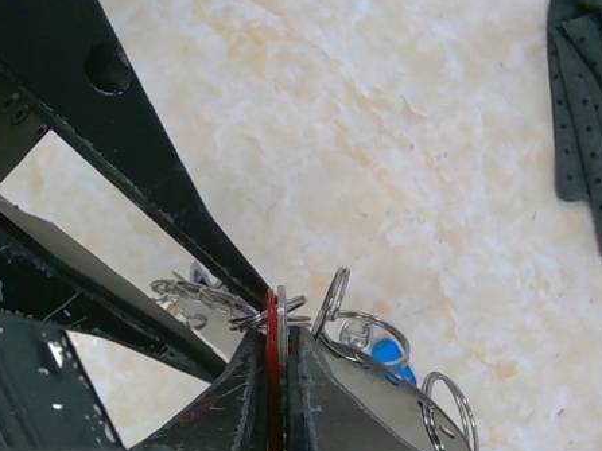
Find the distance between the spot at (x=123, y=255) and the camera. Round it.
0.41 m.

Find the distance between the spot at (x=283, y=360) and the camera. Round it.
0.12 m.

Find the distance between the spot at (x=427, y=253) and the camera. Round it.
0.45 m.

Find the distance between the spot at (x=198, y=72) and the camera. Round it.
0.44 m.

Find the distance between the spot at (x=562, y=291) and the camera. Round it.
0.47 m.

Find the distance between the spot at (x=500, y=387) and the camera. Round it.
0.45 m.

